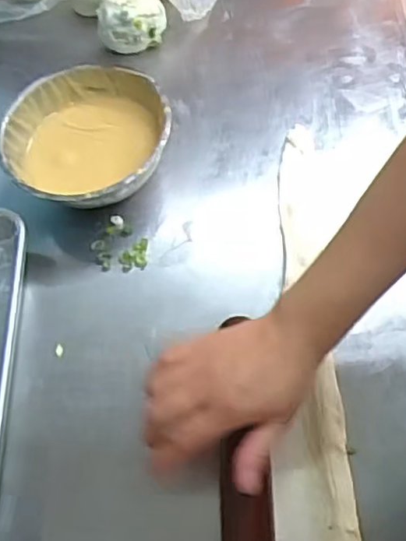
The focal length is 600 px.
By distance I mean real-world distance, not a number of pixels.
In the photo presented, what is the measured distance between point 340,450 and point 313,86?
396mm

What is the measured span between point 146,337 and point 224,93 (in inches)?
11.54

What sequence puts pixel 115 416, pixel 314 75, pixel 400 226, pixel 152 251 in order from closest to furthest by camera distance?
pixel 400 226, pixel 115 416, pixel 152 251, pixel 314 75

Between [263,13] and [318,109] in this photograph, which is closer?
[318,109]

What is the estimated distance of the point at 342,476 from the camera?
46.3 centimetres

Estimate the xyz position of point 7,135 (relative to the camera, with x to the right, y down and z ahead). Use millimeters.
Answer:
(-195, -135, 609)

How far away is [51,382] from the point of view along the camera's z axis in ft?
1.827

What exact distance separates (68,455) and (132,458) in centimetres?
5.4

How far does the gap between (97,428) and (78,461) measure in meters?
0.031

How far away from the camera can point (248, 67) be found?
0.681 meters

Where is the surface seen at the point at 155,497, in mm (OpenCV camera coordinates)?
(-39, 191, 514)

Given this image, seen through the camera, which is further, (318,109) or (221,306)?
(318,109)

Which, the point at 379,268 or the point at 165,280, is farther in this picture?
the point at 165,280

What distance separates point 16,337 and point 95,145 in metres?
0.208

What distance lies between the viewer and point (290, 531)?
1.504 ft

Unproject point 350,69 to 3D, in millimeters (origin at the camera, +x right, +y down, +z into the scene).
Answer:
(168, -229, 666)

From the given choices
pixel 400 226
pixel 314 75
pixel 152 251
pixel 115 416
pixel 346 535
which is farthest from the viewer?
pixel 314 75

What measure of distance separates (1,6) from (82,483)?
2.035 feet

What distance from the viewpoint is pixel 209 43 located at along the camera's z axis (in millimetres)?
720

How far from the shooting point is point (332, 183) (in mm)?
604

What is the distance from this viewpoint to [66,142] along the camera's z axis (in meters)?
0.625

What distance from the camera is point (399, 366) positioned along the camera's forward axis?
0.504 m

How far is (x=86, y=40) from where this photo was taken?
782mm
